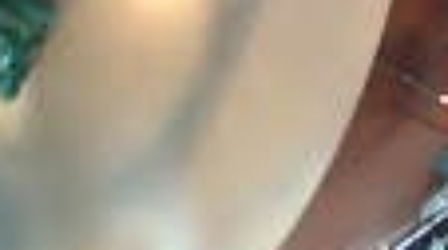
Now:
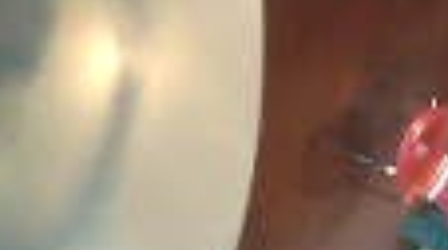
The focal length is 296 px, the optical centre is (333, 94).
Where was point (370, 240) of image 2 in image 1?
[403, 165]
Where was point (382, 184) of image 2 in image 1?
[426, 111]
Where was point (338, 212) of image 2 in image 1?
[379, 133]
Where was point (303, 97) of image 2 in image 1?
hidden
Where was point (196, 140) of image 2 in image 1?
[304, 35]
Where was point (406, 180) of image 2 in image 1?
out of view
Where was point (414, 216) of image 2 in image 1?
out of view
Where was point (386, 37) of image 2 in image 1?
out of view
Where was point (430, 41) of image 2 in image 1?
out of view
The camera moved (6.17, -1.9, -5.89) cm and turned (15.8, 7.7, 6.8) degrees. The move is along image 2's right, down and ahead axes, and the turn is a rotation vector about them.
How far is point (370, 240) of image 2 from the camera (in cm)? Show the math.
In image 1: (403, 165)
Lens distortion: too large to triangulate
Estimated depth ≈ 197.8 cm
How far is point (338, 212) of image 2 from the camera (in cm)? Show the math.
In image 1: (379, 133)
Lens distortion: small
Without the rotation = (379, 133) rotated by (-15.8, -7.7, -6.8) degrees = (350, 216)
Parallax in x = 350 − 338 = 12 px
Pixels from centre = 350 − 333 = 17 px
Depth = (focal length × move right − pixels from centre × move ahead) / parallax = (296 × 6.17 − 17 × (-5.89)) / 12 = (1826.32 − (-100.13)) / 12 = 1926.45 / 12 = 160.5 cm
